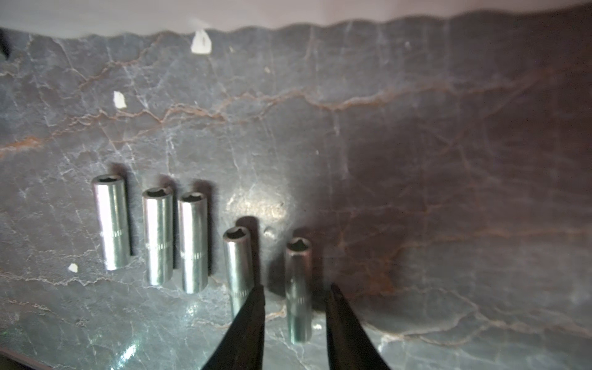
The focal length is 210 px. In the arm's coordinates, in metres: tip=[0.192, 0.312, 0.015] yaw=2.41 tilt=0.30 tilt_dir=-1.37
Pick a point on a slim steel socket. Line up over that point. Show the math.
Slim steel socket: at (299, 266)
Where the gripper would land: (293, 300)
Offset right in the picture ≈ 0.003 m
Offset up in the picture ≈ 0.020 m
Picture right, in the arm's axes = (cos(yaw), sin(yaw)) = (cos(2.41), sin(2.41)) = (-0.744, 0.668)
Picture up, in the arm's axes = (-sin(yaw), cos(yaw)) = (-0.668, -0.744)
Move = offset right × picture right + offset up × picture up = 0.003 × (-0.744, 0.668) + 0.020 × (-0.668, -0.744) = (-0.016, -0.013) m
Target = tip + move = (0.192, 0.312) + (-0.016, -0.013) = (0.176, 0.299) m
Distance to move = √((-0.016)² + (-0.013)²) = 0.021 m
Already lined up (within 0.02 m)? 0.021 ≥ 0.02, so no
